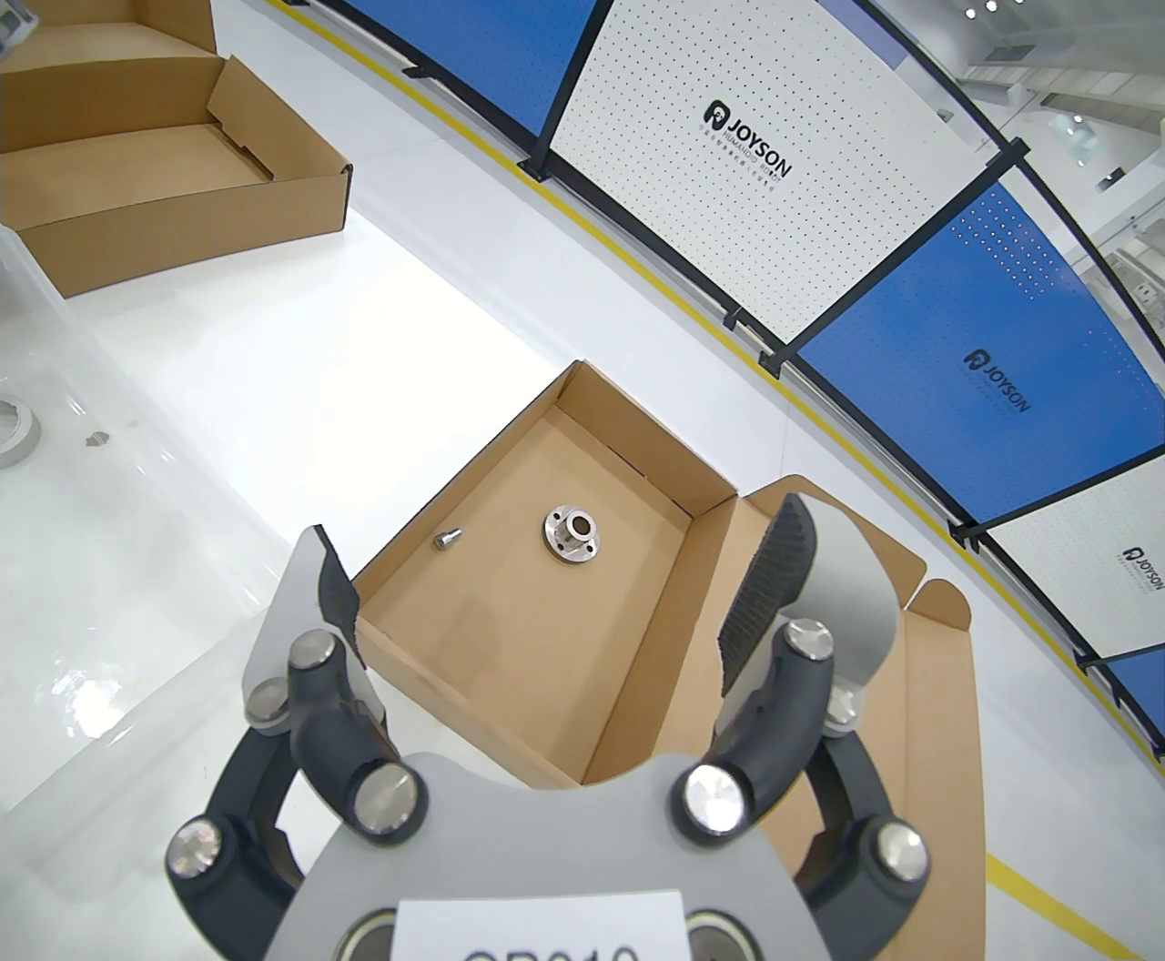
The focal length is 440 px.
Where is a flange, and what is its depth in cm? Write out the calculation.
Position in the image: (571, 528)
Edges: (544, 542), (596, 529)
Apparent size = sqrt((596 - 544)^2 + (542 - 529)^2) = 54 px
Real size ≈ 4.7 cm
Distance from the camera = focal length * real size / apparent size = 440 * 4.7 / 54 = 38.3 cm
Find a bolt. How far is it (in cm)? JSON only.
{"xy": [446, 539], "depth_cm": 33.6}
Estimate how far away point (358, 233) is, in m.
0.456
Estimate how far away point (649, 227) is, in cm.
164.4
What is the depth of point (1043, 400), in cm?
147.6
